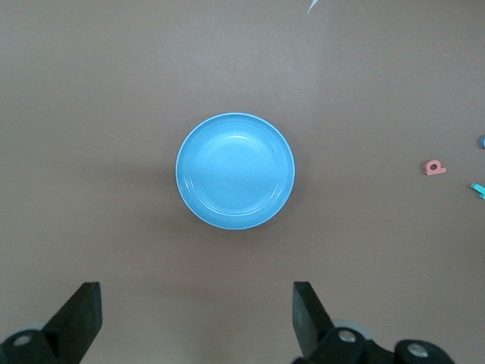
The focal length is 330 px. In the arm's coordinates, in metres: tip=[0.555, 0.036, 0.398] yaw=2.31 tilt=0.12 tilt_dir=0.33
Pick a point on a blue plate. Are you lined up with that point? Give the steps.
Blue plate: at (235, 162)
Where the gripper would land: (223, 155)
Error right in the picture ~ 0.020 m
Error up in the picture ~ -0.012 m
Picture right, in the arm's axes = (cos(yaw), sin(yaw)) = (cos(2.31), sin(2.31)) = (-0.674, 0.739)
Picture up, in the arm's axes = (-sin(yaw), cos(yaw)) = (-0.739, -0.674)
Move = error right * picture right + error up * picture up = 0.020 * (-0.674, 0.739) + (-0.012) * (-0.739, -0.674) = (-0.005, 0.023) m
Goal = tip + move = (0.555, 0.036) + (-0.005, 0.023) = (0.550, 0.059) m
Length of the move = sqrt((-0.005)**2 + 0.023**2) = 0.024 m
Lined up (within 0.02 m)? 0.024 >= 0.02, so no
